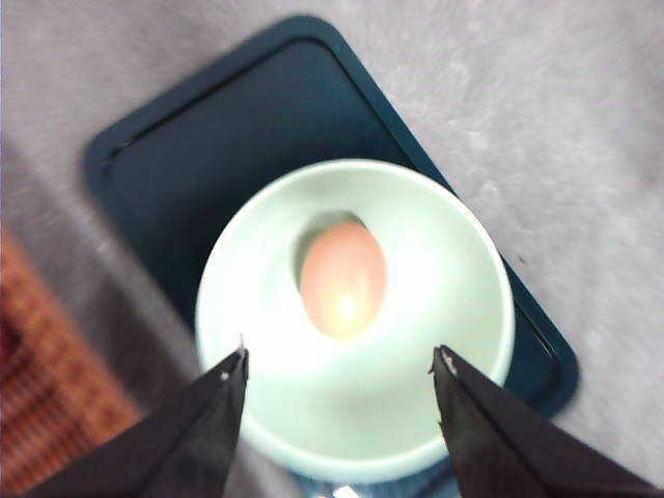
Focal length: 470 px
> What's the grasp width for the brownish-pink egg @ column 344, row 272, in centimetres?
4.5 centimetres
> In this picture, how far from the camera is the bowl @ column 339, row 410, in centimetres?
23.7 centimetres
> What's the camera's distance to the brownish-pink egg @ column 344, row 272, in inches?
9.6 inches
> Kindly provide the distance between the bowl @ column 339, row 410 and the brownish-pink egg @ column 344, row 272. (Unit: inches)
2.7 inches
